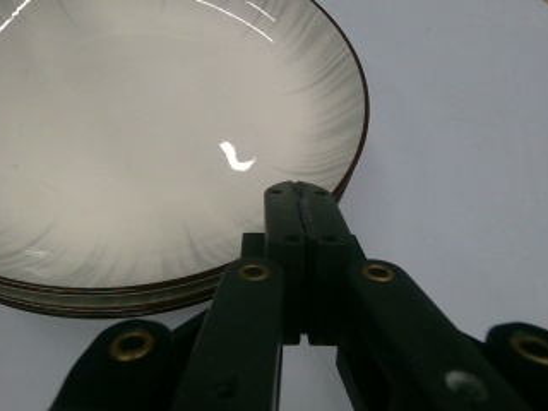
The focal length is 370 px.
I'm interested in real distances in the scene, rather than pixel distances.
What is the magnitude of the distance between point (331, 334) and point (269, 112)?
0.13 m

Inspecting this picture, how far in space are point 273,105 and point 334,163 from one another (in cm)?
5.2

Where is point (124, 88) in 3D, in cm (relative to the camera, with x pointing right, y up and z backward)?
(-7.3, 5.7, -17.8)

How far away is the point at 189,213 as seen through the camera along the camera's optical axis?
0.15 meters

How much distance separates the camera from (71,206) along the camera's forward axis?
14.0 centimetres

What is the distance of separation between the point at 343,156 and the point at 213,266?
0.07 metres

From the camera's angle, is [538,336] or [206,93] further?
[206,93]

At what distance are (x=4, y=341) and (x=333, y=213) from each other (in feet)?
0.39

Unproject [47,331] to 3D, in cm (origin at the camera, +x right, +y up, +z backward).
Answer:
(-7.8, -4.3, -12.6)

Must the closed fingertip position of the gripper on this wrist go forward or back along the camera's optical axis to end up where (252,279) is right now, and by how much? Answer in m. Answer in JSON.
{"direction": "back", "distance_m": 0.044}

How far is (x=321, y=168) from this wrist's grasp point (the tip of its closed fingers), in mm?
51

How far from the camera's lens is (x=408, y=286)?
0.07m

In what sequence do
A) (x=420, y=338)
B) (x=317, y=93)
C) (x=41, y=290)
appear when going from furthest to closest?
1. (x=317, y=93)
2. (x=41, y=290)
3. (x=420, y=338)

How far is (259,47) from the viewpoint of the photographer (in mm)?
194

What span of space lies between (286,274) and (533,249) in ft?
0.51

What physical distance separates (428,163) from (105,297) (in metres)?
0.17

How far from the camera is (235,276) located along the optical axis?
7.0 centimetres

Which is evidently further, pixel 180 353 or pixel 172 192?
pixel 172 192

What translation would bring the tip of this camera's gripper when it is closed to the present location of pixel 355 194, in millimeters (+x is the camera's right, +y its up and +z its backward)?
(33, 12, -68)

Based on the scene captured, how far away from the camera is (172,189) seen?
156 mm

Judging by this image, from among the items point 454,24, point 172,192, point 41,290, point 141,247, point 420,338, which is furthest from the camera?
point 454,24

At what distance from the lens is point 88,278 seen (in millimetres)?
117

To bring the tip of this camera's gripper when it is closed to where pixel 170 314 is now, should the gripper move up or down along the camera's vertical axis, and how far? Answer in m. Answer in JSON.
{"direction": "down", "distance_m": 0.027}

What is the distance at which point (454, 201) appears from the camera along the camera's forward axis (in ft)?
0.61

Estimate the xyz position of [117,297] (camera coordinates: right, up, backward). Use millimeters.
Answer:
(-38, -22, -90)

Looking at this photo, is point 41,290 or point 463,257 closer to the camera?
point 41,290

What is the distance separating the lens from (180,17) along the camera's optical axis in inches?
7.67
